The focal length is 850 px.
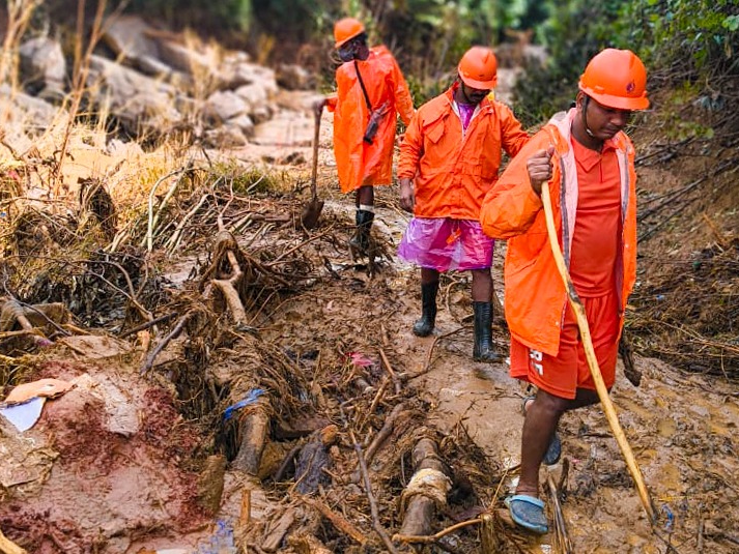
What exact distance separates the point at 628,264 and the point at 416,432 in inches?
44.8

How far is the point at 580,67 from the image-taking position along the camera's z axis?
1031 centimetres

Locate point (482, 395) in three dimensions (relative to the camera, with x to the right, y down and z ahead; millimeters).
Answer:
(547, 572, 4088)

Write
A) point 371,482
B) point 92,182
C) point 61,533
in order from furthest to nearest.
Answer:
point 92,182
point 371,482
point 61,533

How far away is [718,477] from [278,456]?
1858mm

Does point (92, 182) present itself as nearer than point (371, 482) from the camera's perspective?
No

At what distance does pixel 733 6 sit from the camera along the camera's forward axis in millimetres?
5694

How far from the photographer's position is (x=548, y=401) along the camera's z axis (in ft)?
9.88

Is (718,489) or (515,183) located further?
(718,489)

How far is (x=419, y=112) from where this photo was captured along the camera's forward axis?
432cm

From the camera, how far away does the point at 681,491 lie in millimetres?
3476

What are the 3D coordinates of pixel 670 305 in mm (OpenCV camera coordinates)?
(1801, 174, 5060)

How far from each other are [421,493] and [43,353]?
5.12 feet

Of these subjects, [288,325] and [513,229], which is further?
[288,325]

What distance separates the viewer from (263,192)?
6441mm

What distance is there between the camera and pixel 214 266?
14.8ft

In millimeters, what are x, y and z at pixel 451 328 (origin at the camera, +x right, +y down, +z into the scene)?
(463, 293, 4780)

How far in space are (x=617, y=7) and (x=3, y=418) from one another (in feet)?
31.8

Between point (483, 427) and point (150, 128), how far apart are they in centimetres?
717

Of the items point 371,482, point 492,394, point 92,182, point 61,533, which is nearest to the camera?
point 61,533

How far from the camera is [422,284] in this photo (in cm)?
461

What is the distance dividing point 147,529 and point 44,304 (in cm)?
125

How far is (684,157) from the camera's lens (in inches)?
259
